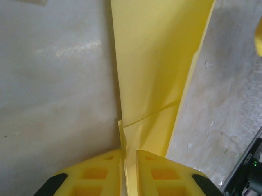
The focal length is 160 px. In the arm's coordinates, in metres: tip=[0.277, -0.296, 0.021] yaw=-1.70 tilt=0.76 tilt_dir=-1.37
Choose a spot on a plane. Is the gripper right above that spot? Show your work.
Plane: pixel (155, 61)
Spot straight below the gripper: (126, 155)
Error right in the picture ≈ 0.022 m
Error up in the picture ≈ 0.055 m
Picture right, in the arm's axes = (cos(yaw), sin(yaw)) = (cos(-1.70), sin(-1.70)) = (-0.129, -0.992)
Picture up, in the arm's axes = (-sin(yaw), cos(yaw)) = (0.992, -0.129)
Move = error right × picture right + error up × picture up = 0.022 × (-0.129, -0.992) + 0.055 × (0.992, -0.129) = (0.052, -0.029) m
New position = tip + move = (0.277, -0.296) + (0.052, -0.029) = (0.329, -0.325) m
Length of the move = √(0.052² + (-0.029)²) = 0.060 m
Lined up (within 0.02 m)? 0.060 ≥ 0.02, so no
